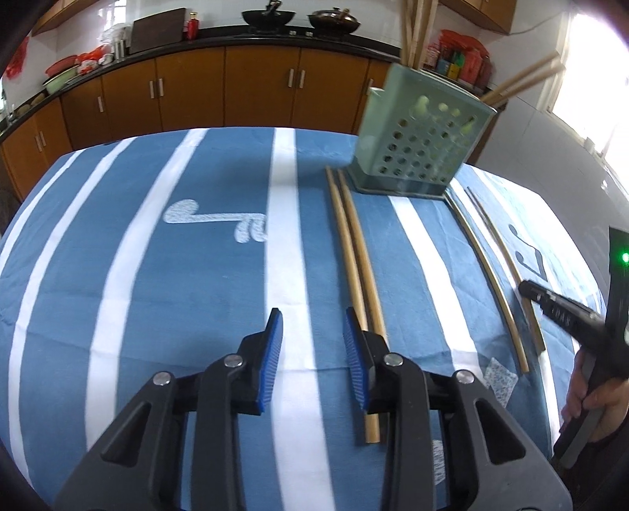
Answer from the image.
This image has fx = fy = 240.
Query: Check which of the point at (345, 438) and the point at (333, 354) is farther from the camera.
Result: The point at (333, 354).
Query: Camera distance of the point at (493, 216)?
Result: 286 millimeters.
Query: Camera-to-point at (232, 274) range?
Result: 162 millimeters.
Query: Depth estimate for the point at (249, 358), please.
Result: 82 millimeters.
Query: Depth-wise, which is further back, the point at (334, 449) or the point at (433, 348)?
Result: The point at (433, 348).
